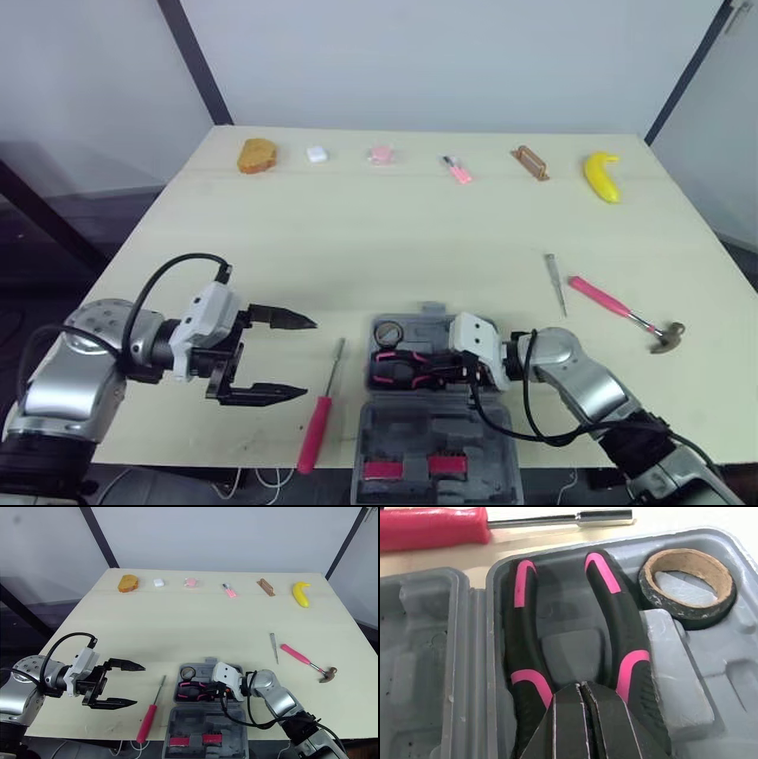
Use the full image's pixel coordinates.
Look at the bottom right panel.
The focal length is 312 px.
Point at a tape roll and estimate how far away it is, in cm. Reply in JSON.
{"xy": [686, 616], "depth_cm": 12.6}
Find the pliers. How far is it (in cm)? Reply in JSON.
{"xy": [620, 624], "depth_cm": 11.9}
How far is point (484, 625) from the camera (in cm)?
12.7
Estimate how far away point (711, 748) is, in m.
0.10
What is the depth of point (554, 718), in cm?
7.3
